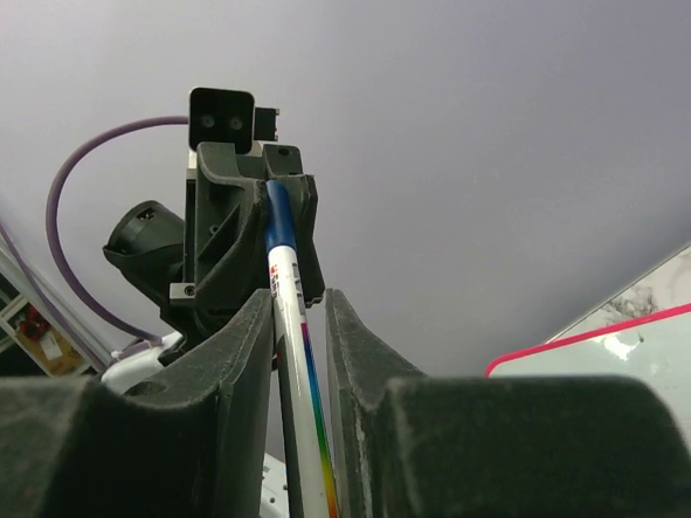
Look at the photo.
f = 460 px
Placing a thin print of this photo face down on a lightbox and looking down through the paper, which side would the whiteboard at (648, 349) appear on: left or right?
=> left
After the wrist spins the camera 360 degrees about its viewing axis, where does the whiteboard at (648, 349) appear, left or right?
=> right
